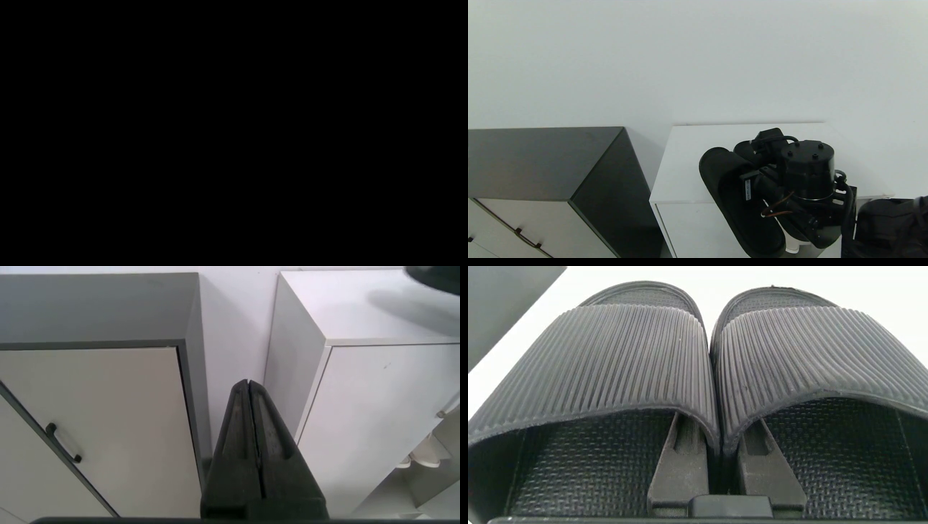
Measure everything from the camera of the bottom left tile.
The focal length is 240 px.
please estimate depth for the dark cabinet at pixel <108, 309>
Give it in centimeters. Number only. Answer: 41.7
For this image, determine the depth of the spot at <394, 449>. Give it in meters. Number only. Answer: 0.564
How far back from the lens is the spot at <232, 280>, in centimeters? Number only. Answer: 55.4
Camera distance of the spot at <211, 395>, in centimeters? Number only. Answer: 82.0
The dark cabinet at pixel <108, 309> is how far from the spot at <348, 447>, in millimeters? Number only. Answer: 587
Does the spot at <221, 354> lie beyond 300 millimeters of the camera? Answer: yes
